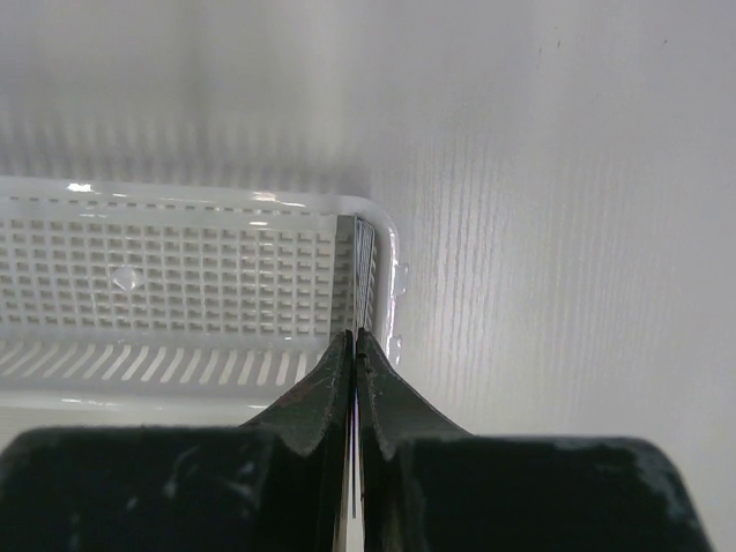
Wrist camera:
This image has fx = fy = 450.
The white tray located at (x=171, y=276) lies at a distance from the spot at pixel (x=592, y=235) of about 22.4cm.
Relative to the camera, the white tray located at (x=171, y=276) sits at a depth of 23.7cm.
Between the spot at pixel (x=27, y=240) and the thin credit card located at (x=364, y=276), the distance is 17.3cm.
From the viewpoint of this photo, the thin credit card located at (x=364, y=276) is 23.9cm away.
